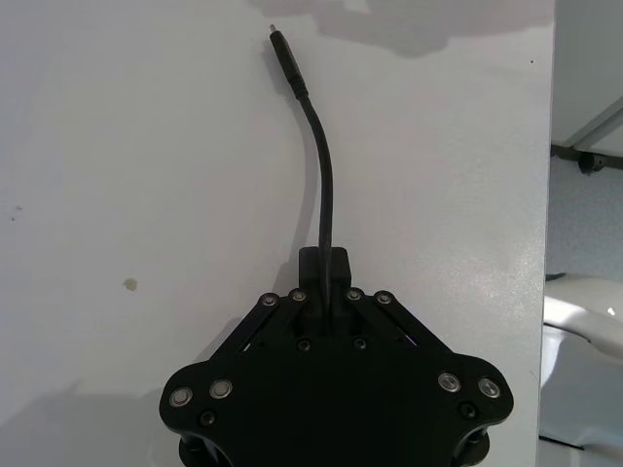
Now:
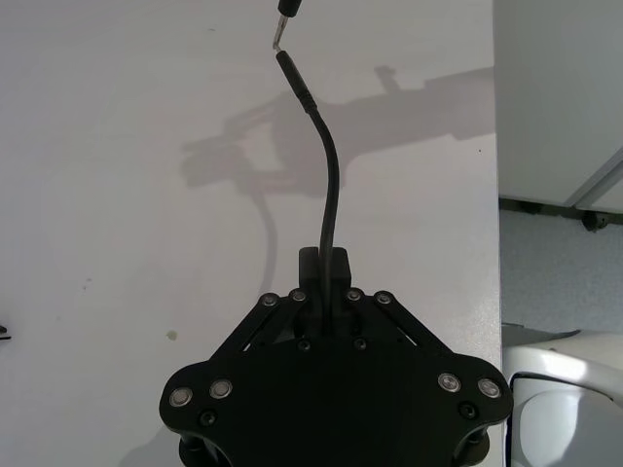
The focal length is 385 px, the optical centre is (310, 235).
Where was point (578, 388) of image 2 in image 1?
[561, 331]
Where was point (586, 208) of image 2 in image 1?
[585, 150]
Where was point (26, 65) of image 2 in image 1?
out of view
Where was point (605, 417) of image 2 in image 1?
[583, 359]
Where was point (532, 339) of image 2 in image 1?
hidden
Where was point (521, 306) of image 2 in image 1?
hidden
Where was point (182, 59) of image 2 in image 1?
out of view
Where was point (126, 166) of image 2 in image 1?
[65, 58]
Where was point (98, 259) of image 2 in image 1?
[32, 181]
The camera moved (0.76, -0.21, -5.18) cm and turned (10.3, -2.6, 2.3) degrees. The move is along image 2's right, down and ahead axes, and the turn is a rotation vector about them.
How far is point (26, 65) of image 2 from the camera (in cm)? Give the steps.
Match in image 1: out of view, so can't triangulate
Estimated depth ≈ 32.7 cm
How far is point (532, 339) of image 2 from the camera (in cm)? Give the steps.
Match in image 1: hidden, so can't triangulate
Estimated depth ≈ 80.4 cm
